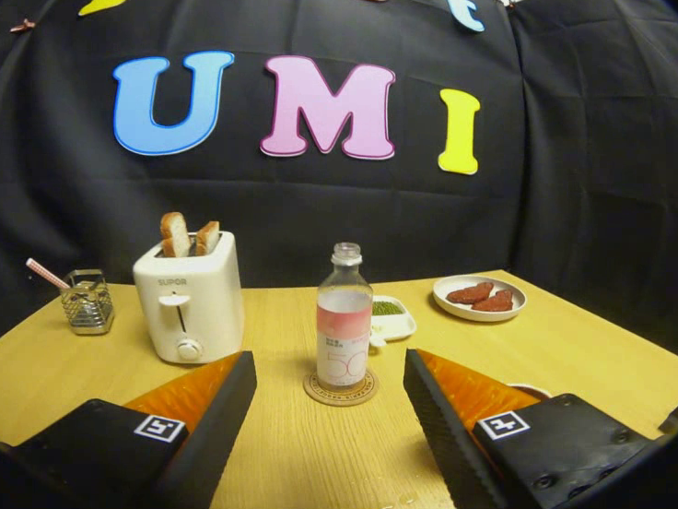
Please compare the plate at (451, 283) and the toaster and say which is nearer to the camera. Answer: The toaster
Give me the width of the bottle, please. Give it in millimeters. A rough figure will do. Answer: 54 millimetres
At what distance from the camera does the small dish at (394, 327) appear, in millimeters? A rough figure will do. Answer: 464 millimetres
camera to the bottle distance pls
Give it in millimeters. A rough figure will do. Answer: 288 millimetres
